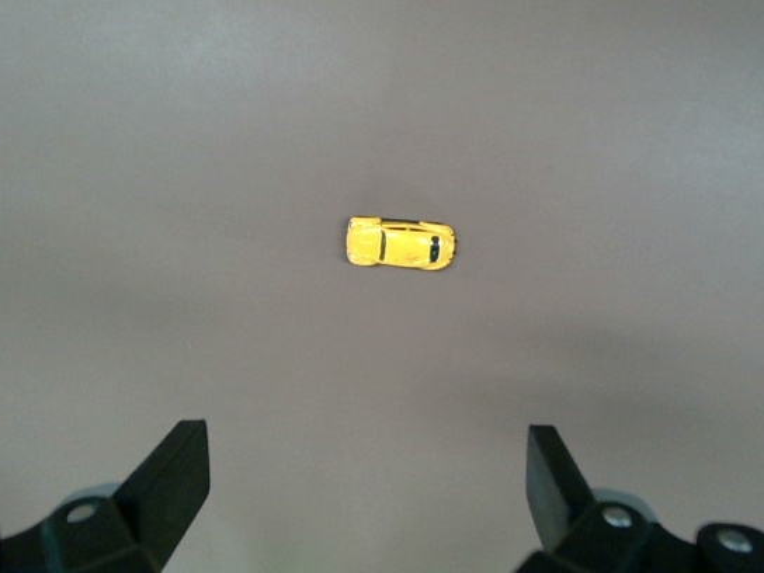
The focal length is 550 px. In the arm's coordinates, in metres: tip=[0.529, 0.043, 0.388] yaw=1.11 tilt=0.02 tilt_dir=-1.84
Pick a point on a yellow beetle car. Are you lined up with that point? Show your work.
Yellow beetle car: pixel (409, 243)
Spot straight below the gripper: (401, 255)
Gap right in the image ~ 0.006 m
Gap up in the image ~ 0.012 m
Image right, in the arm's axes = (cos(yaw), sin(yaw)) = (cos(1.11), sin(1.11)) = (0.445, 0.896)
Image up, in the arm's axes = (-sin(yaw), cos(yaw)) = (-0.896, 0.445)
Move = gap right * image right + gap up * image up = 0.006 * (0.445, 0.896) + 0.012 * (-0.896, 0.445) = (-0.008, 0.011) m
Target = tip + move = (0.529, 0.043) + (-0.008, 0.011) = (0.521, 0.054) m
Distance to move = sqrt((-0.008)**2 + 0.011**2) = 0.014 m
Lined up (within 0.02 m)? 0.014 < 0.02, so yes
